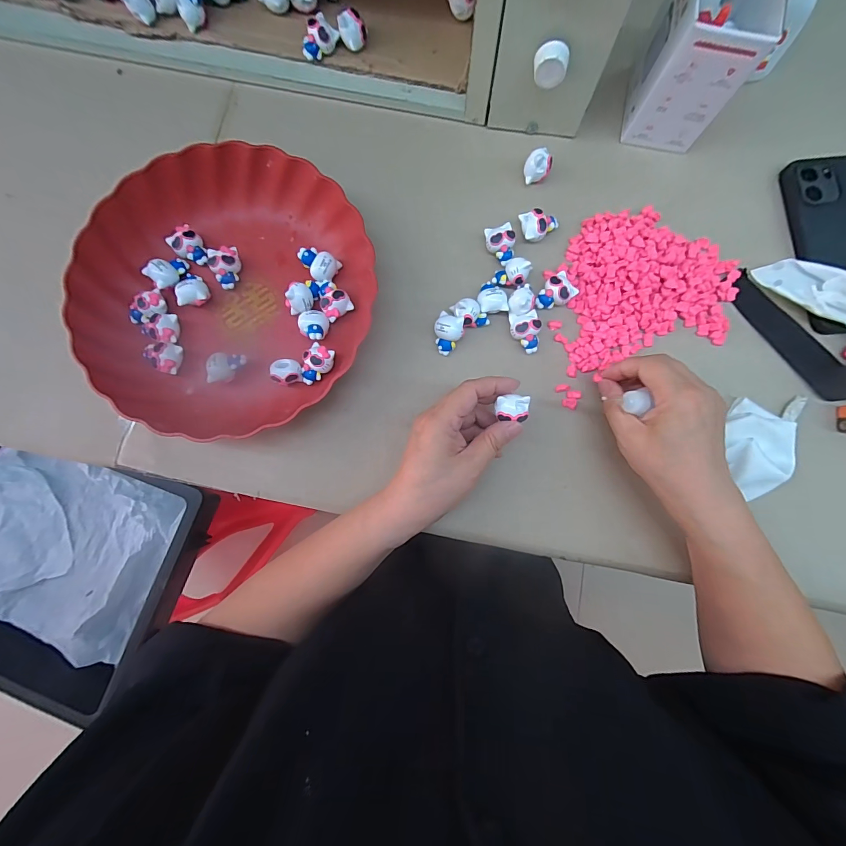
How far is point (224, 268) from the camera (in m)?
0.325
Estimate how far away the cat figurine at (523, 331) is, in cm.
32.7
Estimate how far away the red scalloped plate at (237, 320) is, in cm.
31.9
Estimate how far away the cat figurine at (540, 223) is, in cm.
34.0
